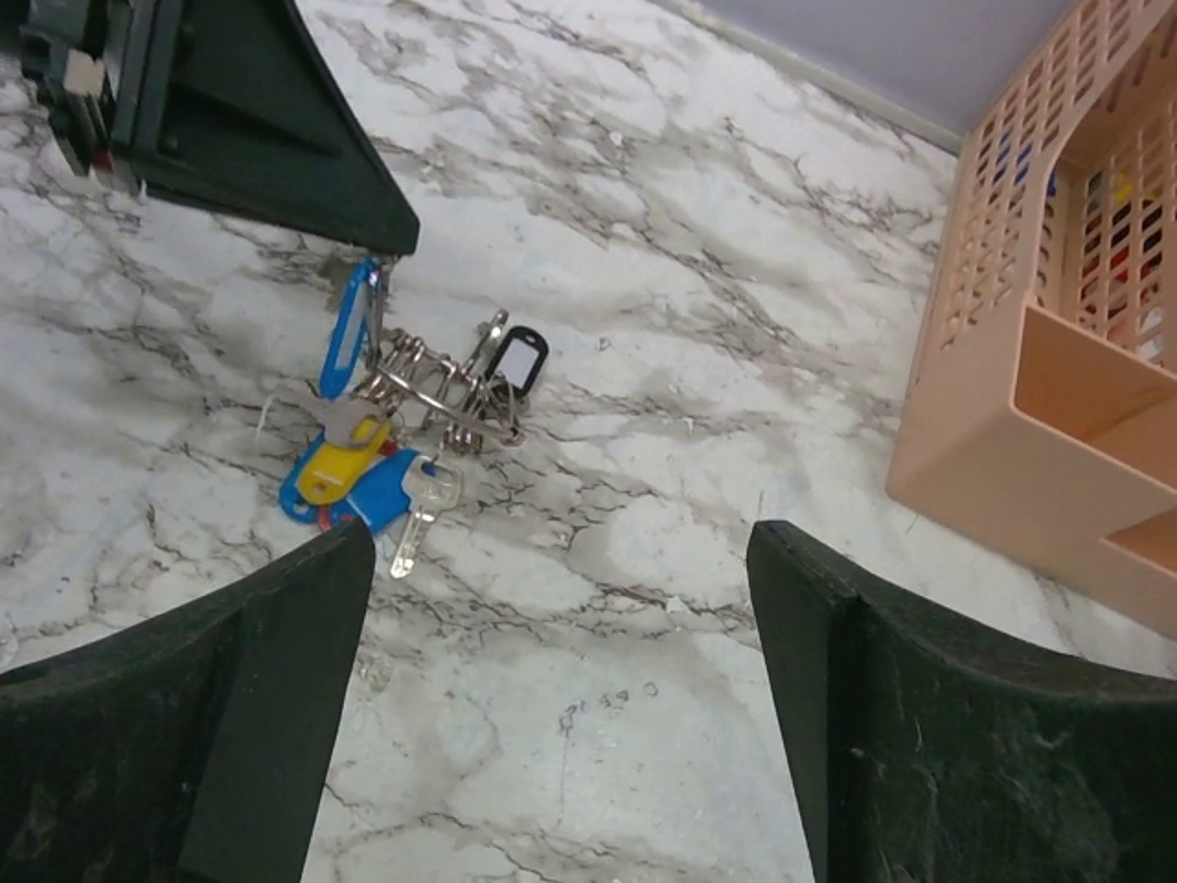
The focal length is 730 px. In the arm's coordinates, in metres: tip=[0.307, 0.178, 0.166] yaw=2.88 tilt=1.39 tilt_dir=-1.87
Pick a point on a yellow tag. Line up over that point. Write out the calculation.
Yellow tag: pixel (333, 470)
Where the gripper would land: (491, 681)
Gap right in the picture ≈ -0.068 m
Gap up in the picture ≈ 0.078 m
Picture right, in the arm's axes = (cos(yaw), sin(yaw)) = (cos(2.88), sin(2.88)) = (-0.966, 0.259)
Picture up, in the arm's axes = (-sin(yaw), cos(yaw)) = (-0.259, -0.966)
Move = gap right × picture right + gap up × picture up = -0.068 × (-0.966, 0.259) + 0.078 × (-0.259, -0.966) = (0.045, -0.093) m
Goal = tip + move = (0.307, 0.178) + (0.045, -0.093) = (0.352, 0.085) m
Length of the move = √(0.045² + (-0.093)²) = 0.103 m
Already lined up (within 0.02 m)? 0.103 ≥ 0.02, so no
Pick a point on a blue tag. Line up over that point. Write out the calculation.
Blue tag: pixel (377, 501)
Where the gripper would land: (491, 681)
Gap right in the picture ≈ -0.050 m
Gap up in the picture ≈ 0.067 m
Picture right, in the arm's axes = (cos(yaw), sin(yaw)) = (cos(2.88), sin(2.88)) = (-0.966, 0.259)
Picture up, in the arm's axes = (-sin(yaw), cos(yaw)) = (-0.259, -0.966)
Move = gap right × picture right + gap up × picture up = -0.050 × (-0.966, 0.259) + 0.067 × (-0.259, -0.966) = (0.031, -0.078) m
Goal = tip + move = (0.307, 0.178) + (0.031, -0.078) = (0.338, 0.100) m
Length of the move = √(0.031² + (-0.078)²) = 0.084 m
Already lined up (within 0.02 m)? 0.084 ≥ 0.02, so no
